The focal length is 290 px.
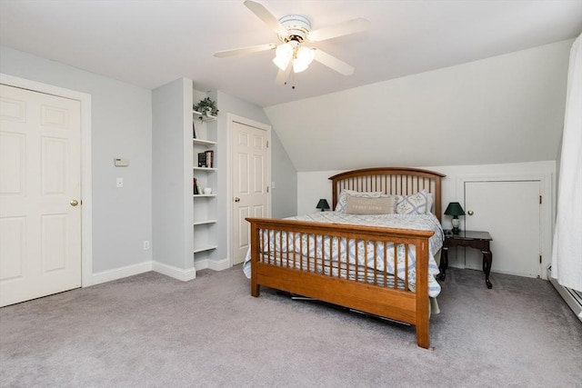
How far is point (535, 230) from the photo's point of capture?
11.3 ft

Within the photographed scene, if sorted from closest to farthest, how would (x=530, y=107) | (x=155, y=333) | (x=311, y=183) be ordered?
1. (x=155, y=333)
2. (x=530, y=107)
3. (x=311, y=183)

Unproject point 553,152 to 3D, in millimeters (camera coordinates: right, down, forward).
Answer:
(3036, -484, 3320)

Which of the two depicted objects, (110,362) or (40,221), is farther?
(40,221)

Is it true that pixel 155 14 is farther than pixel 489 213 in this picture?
No

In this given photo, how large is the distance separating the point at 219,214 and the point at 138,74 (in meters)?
1.87

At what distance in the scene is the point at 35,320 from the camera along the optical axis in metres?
2.34

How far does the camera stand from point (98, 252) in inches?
127

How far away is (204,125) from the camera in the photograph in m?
3.83

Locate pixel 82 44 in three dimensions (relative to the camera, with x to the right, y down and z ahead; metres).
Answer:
(-1.85, -1.33, 2.54)

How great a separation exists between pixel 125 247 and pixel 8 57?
2.15 meters

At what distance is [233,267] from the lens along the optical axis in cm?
387

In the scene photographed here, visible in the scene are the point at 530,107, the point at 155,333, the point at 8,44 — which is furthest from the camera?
the point at 530,107

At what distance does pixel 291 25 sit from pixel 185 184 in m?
2.09

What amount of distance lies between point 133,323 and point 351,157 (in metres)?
3.56

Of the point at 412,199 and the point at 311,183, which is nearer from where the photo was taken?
the point at 412,199

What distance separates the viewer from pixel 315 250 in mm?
2418

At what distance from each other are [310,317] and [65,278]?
261 centimetres

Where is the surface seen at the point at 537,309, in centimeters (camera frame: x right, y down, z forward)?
(215, 101, 250)

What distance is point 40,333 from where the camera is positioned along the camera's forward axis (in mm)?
2133

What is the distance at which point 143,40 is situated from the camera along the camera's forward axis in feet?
8.11

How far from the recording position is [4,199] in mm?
2633

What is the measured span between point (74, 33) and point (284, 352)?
2.97m
